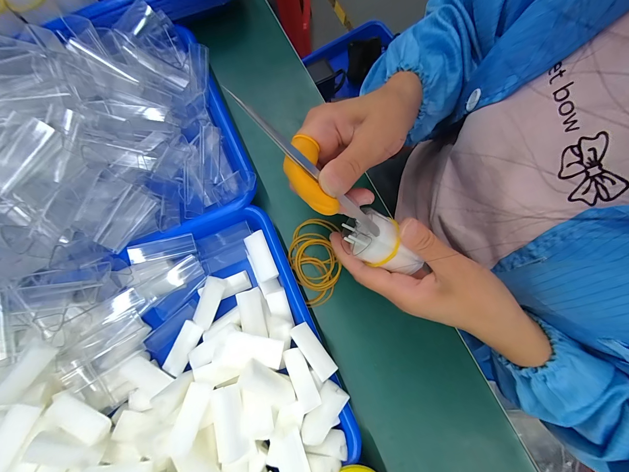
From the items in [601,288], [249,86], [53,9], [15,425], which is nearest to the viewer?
[601,288]

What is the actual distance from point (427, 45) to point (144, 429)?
42.1 centimetres

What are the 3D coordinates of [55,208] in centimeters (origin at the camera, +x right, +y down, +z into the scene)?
(-22.3, -2.3, 23.4)

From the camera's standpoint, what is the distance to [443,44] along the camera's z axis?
0.260 metres

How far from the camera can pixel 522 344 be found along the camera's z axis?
0.668ft

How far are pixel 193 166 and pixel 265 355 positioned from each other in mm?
197

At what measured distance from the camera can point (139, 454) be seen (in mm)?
211

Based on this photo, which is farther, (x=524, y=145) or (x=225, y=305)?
(x=225, y=305)

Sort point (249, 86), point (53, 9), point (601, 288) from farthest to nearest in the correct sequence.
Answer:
point (249, 86) → point (53, 9) → point (601, 288)

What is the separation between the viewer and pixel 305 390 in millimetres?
215

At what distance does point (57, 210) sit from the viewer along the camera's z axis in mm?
235

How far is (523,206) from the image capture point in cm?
21.5

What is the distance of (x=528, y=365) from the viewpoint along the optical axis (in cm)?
21.0

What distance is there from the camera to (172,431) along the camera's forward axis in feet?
0.632

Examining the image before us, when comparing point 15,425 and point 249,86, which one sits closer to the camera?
point 15,425

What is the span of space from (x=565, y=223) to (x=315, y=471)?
255 millimetres

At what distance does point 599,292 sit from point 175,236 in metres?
0.318

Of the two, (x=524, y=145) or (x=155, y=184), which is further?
(x=155, y=184)

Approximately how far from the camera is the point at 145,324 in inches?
10.21

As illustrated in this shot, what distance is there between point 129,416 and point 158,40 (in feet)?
1.259

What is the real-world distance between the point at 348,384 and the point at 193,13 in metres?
0.449

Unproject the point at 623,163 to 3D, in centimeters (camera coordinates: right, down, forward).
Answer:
(19.0, -4.4, 16.7)

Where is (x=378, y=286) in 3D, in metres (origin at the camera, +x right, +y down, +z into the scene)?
(0.050, 0.040, 0.211)
